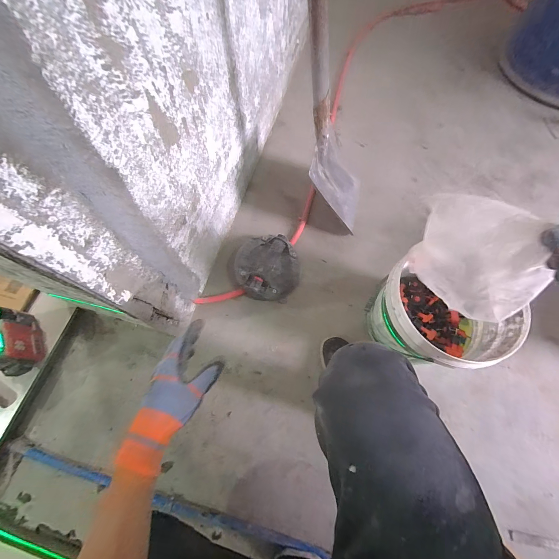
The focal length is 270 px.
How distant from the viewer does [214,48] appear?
0.491m

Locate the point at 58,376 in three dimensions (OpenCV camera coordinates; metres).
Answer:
(-0.543, 0.239, 0.665)

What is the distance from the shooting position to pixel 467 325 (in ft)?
2.089

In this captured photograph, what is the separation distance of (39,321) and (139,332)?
24.2cm

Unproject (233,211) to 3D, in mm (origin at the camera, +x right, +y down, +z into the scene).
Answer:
(-141, -208, 822)

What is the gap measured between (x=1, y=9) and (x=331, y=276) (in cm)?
71.1

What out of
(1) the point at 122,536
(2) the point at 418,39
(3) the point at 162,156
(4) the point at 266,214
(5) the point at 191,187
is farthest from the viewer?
(2) the point at 418,39

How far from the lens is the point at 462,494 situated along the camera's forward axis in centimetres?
24.0

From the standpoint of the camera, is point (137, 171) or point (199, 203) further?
point (199, 203)

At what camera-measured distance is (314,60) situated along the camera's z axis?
1.623 feet

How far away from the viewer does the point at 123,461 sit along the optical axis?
0.304 metres

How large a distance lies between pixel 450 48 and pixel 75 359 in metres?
1.746

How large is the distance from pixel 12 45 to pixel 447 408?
89.3 centimetres

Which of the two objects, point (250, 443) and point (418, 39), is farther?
point (418, 39)

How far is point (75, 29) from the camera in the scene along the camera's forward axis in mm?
259

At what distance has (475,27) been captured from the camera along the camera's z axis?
1.154 meters

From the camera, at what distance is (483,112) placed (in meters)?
1.005

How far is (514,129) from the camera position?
0.965 meters

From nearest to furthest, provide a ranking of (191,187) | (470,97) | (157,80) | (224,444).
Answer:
(157,80) < (191,187) < (224,444) < (470,97)

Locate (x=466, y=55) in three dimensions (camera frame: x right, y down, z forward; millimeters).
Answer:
(773, -923, 1116)

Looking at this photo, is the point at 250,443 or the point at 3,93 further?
the point at 250,443

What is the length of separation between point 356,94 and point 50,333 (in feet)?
4.093

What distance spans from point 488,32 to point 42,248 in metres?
1.742
